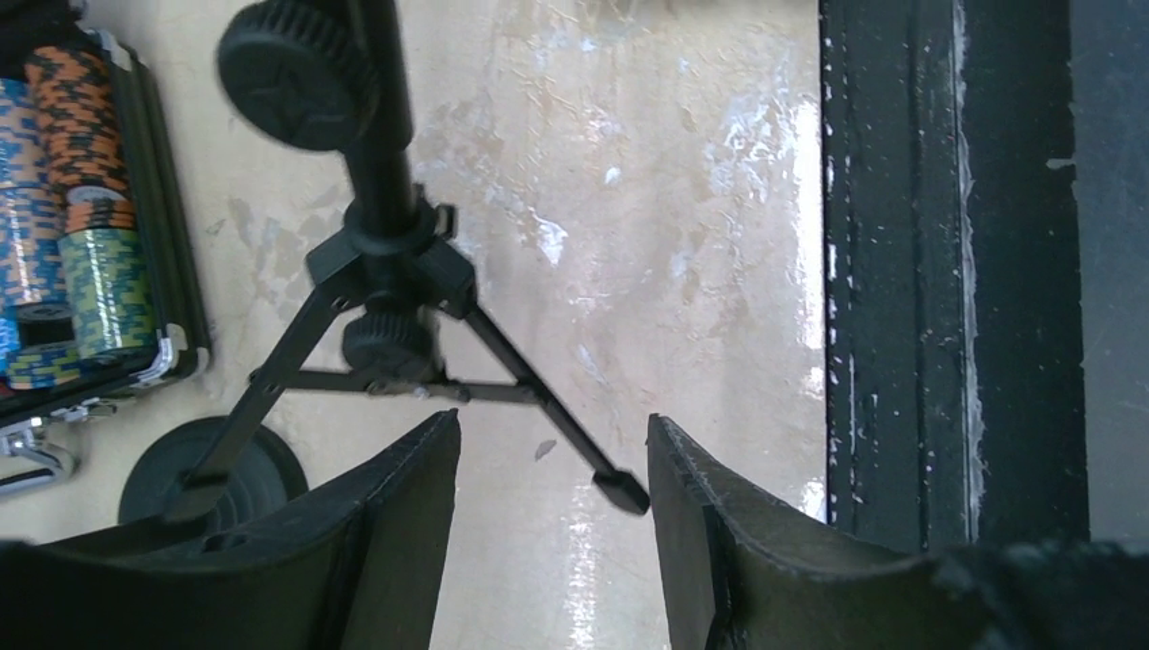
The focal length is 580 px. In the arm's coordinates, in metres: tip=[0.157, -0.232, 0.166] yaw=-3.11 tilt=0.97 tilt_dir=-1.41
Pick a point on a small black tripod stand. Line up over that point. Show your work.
Small black tripod stand: pixel (393, 259)
Spot straight below the gripper: (619, 412)
Gap right in the picture: about -0.032 m
Gap up in the picture: about 0.038 m
Picture right, in the arm's axes = (cos(yaw), sin(yaw)) = (cos(-3.11), sin(-3.11)) = (-1.000, -0.032)
Picture up, in the arm's axes = (-sin(yaw), cos(yaw)) = (0.032, -1.000)
Move = gap right * picture right + gap up * picture up = -0.032 * (-1.000, -0.032) + 0.038 * (0.032, -1.000) = (0.033, -0.037) m
Goal = tip + move = (0.157, -0.232) + (0.033, -0.037) = (0.190, -0.269) m
Distance to move = sqrt(0.033^2 + (-0.037)^2) = 0.050 m
Lined up already (within 0.02 m)? 0.050 >= 0.02, so no
